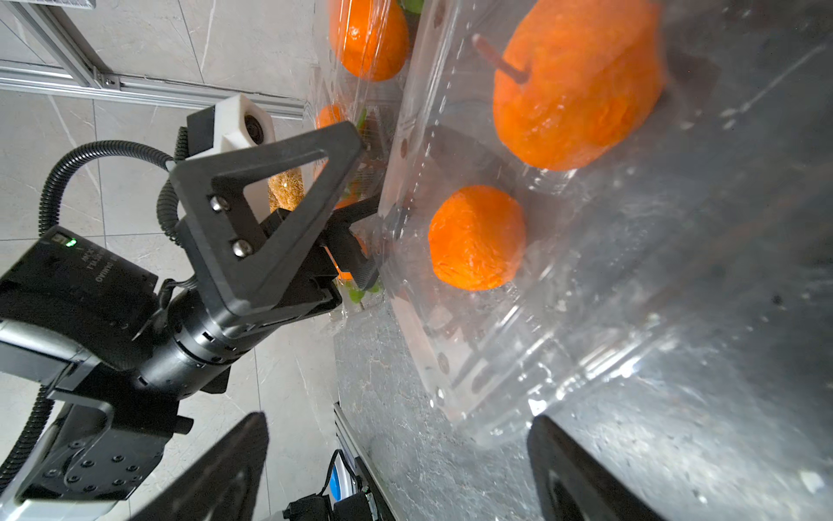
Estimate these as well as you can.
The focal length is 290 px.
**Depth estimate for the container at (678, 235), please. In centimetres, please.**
10.7 cm

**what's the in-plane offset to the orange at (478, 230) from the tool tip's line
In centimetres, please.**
right 3.8 cm / up 3.5 cm

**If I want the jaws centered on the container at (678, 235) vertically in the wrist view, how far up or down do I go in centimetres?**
up 4.8 cm

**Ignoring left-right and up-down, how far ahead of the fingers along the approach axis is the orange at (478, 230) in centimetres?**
7.7 cm

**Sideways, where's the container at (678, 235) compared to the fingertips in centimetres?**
right 10.1 cm

